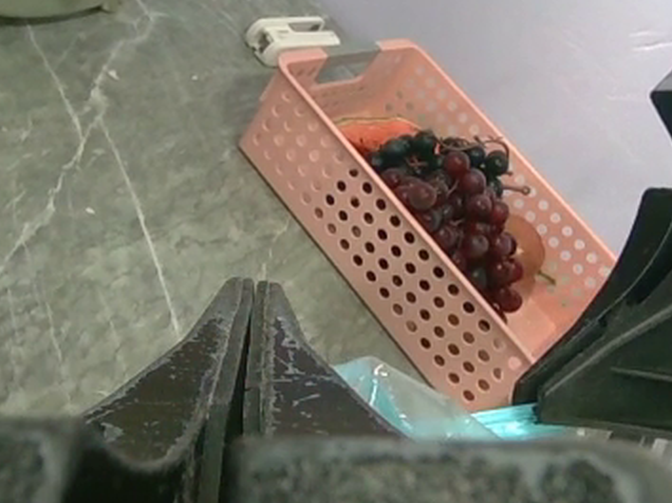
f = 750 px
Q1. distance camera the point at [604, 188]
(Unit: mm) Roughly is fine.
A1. 761 millimeters

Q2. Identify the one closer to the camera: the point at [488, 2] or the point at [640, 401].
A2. the point at [640, 401]

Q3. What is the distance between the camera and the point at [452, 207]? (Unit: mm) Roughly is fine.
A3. 533 millimeters

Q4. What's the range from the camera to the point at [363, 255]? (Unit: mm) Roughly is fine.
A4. 530 millimeters

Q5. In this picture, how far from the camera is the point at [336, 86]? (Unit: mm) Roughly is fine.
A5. 613 millimeters

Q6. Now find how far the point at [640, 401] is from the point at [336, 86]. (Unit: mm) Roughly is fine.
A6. 383 millimeters

